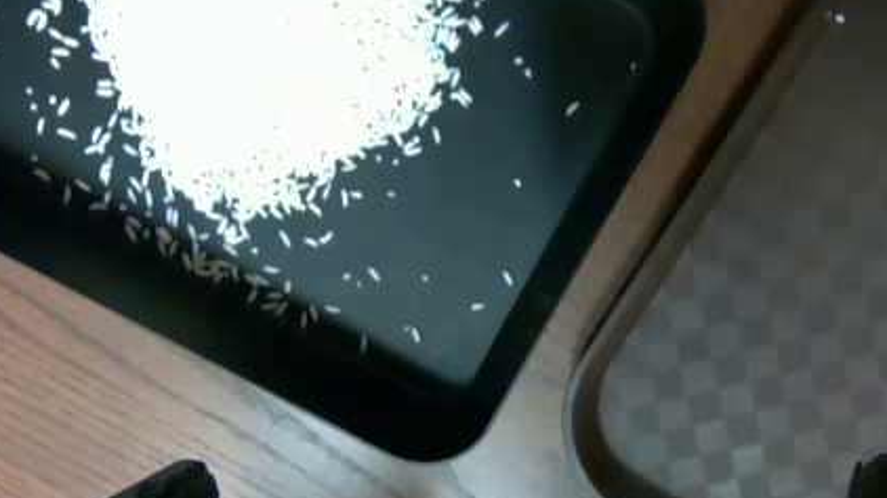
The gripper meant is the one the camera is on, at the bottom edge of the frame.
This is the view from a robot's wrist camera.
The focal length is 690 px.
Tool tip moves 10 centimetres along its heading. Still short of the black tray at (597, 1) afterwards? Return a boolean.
true

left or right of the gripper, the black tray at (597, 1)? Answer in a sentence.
Measured against the claw, the black tray at (597, 1) lies right.

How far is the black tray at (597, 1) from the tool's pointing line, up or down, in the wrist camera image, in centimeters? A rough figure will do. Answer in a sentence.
In gripper coordinates, the vertical delta from the gripper's pointing axis to the black tray at (597, 1) is 5 centimetres up.

